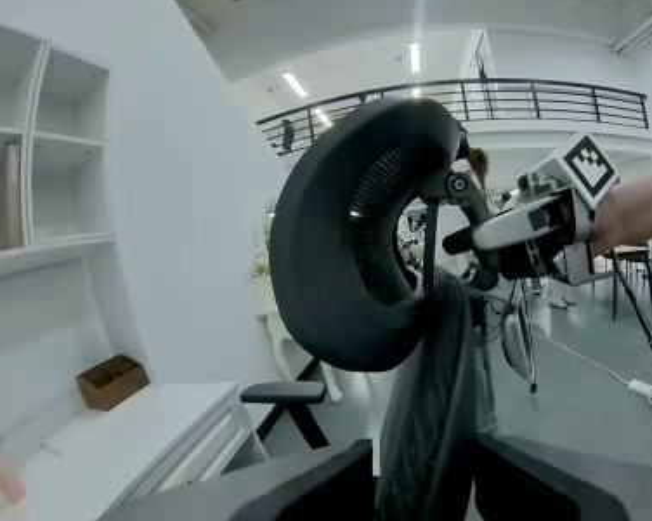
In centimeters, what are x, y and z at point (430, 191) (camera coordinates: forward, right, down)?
(21.5, 8.8, -6.2)

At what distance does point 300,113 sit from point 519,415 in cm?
621.1

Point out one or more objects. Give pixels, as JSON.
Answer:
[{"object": "backrest", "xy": [423, 464]}]

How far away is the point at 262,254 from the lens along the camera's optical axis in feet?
7.011

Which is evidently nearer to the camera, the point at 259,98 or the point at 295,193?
the point at 295,193

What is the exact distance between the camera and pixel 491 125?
362.9cm

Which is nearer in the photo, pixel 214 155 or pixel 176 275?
pixel 176 275

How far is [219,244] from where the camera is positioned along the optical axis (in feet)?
5.730

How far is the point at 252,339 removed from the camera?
72.32 inches

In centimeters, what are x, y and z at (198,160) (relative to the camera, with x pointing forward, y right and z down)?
(161.4, -78.8, -60.2)

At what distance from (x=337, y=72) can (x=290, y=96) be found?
1492 mm

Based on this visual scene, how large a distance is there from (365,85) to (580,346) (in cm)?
782.1

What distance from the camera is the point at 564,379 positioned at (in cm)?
115.4

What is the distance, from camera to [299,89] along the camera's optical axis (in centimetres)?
696.8

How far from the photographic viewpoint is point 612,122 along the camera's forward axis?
9.017 ft

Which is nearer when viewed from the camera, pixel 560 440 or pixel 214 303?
pixel 560 440

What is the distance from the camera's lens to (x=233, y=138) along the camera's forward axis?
2.014 meters

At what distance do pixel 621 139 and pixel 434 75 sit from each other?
16.461 ft
